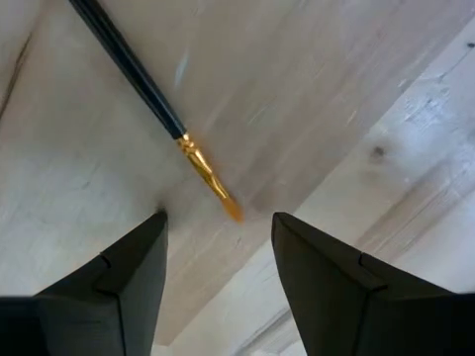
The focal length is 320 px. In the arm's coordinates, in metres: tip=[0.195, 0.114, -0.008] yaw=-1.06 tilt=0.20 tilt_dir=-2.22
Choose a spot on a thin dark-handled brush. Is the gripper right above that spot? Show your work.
Thin dark-handled brush: pixel (131, 70)
Spot straight below the gripper: (225, 225)
Error right in the image: about -0.027 m
Error up in the image: about 0.053 m
Image right, in the arm's axes = (cos(yaw), sin(yaw)) = (cos(-1.06), sin(-1.06)) = (0.489, -0.872)
Image up, in the arm's axes = (-sin(yaw), cos(yaw)) = (0.872, 0.489)
Move = error right * image right + error up * image up = -0.027 * (0.489, -0.872) + 0.053 * (0.872, 0.489) = (0.033, 0.049) m
New position = tip + move = (0.195, 0.114) + (0.033, 0.049) = (0.228, 0.163) m
Length of the move = sqrt(0.033^2 + 0.049^2) = 0.059 m
Lined up (within 0.02 m)? 0.059 >= 0.02, so no
